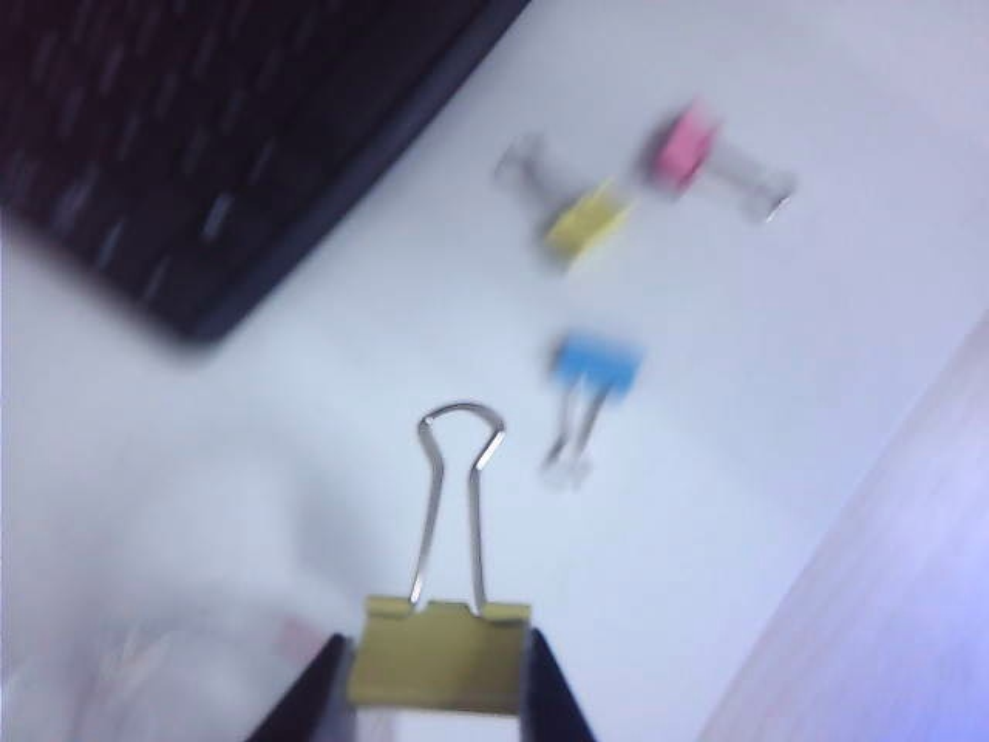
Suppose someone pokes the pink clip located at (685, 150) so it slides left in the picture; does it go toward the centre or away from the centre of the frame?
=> Toward the centre
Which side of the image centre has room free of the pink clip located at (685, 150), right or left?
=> Left
